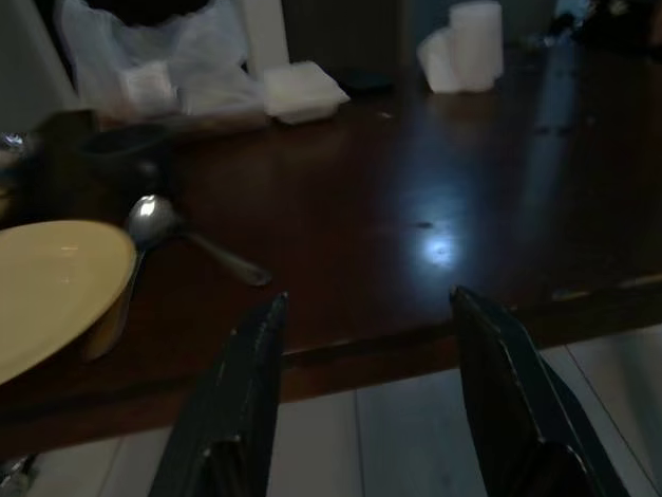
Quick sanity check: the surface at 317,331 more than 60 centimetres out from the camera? no
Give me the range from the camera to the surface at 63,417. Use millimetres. 247 millimetres
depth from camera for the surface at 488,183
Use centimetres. 40 centimetres
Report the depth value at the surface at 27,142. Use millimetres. 477 millimetres
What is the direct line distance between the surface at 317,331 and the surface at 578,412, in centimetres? 21 centimetres
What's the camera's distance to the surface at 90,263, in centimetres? 34 centimetres
